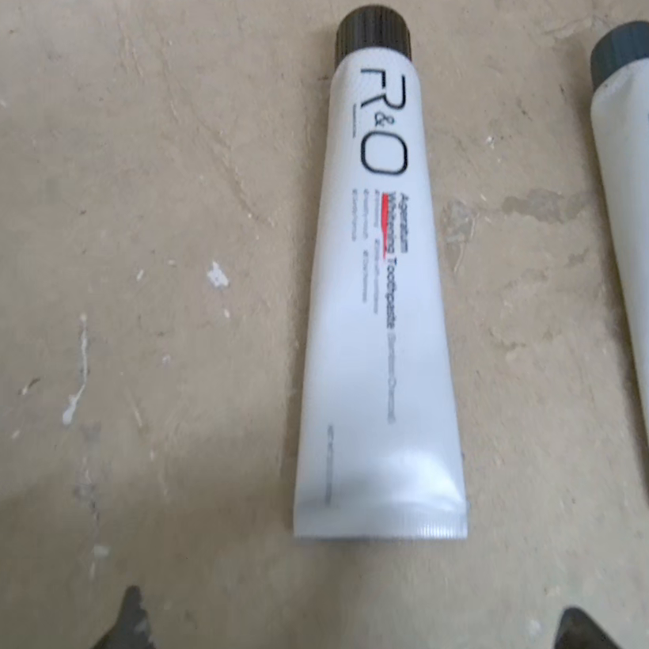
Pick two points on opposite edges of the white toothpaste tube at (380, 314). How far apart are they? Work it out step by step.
Actual span ≈ 16.2 cm
Edges: (380, 6), (380, 537)
Span in the image = 537 - 6 = 531 px
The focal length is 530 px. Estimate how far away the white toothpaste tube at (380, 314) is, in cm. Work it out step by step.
Distance = focal length × actual span / span in the image = 530 × 16.2 / 531 = 16.2 cm
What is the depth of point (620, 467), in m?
0.170
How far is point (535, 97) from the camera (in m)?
0.227
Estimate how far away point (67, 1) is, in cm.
19.8
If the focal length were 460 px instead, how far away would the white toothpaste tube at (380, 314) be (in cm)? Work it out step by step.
Distance = focal length × actual span / span in the image = 460 × 16.2 / 531 = 14.0 cm
